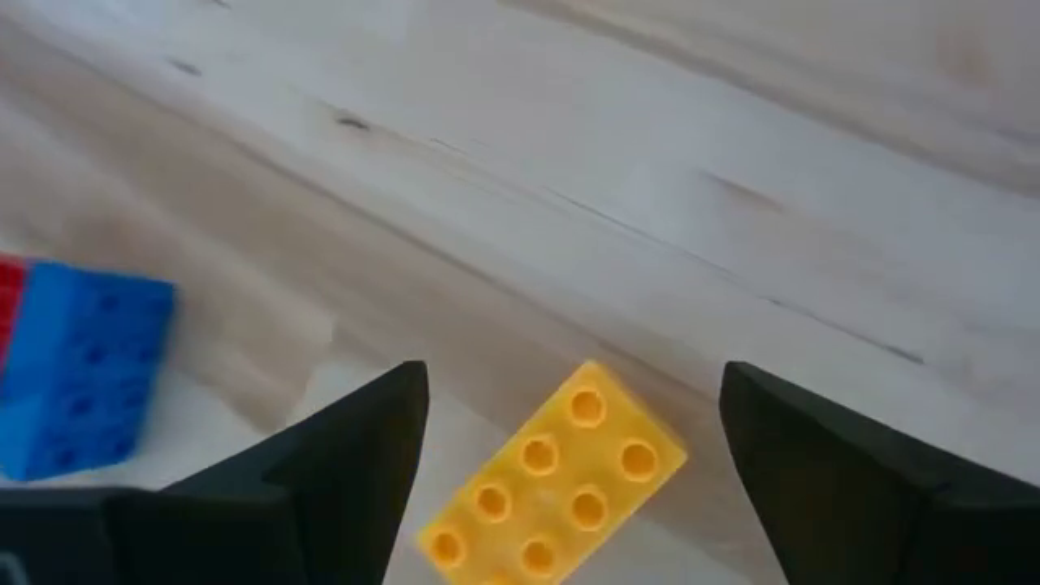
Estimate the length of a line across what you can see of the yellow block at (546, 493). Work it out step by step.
True span ≈ 3.2 cm
Opposite edges: (501, 448), (600, 547)
Span in pixels = √((600 - 501)² + (547 - 448)²) = 140 px
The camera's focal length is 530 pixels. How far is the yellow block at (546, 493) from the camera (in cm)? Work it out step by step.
Depth = focal length · true span / span in pixels = 530 · 3.2 / 140 = 12.1 cm
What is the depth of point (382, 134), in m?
0.17
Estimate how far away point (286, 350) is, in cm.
17.3
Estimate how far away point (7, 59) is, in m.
0.23
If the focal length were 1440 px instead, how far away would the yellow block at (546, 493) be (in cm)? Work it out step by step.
Depth = focal length · true span / span in pixels = 1440 · 3.2 / 140 = 32.9 cm
